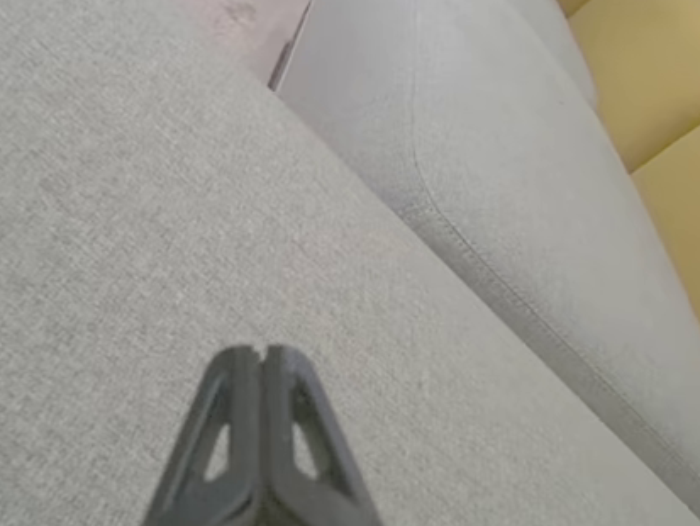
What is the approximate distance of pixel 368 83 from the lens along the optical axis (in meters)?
0.82

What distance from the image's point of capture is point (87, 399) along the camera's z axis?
0.18 metres

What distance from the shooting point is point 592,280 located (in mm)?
731

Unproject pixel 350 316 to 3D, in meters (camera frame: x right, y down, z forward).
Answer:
(-0.001, 0.019, 0.298)

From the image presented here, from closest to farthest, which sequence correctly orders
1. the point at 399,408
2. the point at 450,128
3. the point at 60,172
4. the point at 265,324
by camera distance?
the point at 60,172
the point at 265,324
the point at 399,408
the point at 450,128

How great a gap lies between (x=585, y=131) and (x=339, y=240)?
0.87m

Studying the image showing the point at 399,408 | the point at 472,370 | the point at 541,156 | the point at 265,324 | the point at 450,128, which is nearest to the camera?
the point at 265,324

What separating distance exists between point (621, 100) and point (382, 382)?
71.68 inches

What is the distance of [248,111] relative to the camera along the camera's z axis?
357 mm

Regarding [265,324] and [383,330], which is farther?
[383,330]

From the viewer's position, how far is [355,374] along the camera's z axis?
10.81 inches

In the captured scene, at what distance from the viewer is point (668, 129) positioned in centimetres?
173.4

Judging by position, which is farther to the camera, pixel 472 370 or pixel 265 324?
pixel 472 370

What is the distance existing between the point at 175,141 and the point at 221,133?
35mm

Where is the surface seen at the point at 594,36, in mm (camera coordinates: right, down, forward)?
(664, -623, 2396)

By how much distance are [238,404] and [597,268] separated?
0.70 meters

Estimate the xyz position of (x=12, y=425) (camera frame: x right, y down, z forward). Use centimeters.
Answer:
(-7.0, 3.3, 16.3)

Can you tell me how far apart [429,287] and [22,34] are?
206mm

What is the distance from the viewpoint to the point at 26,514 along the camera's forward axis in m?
0.15

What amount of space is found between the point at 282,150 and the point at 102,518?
0.21 meters

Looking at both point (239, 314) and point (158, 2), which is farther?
point (158, 2)

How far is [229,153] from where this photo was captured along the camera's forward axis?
0.31 m

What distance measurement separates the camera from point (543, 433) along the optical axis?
14.71 inches
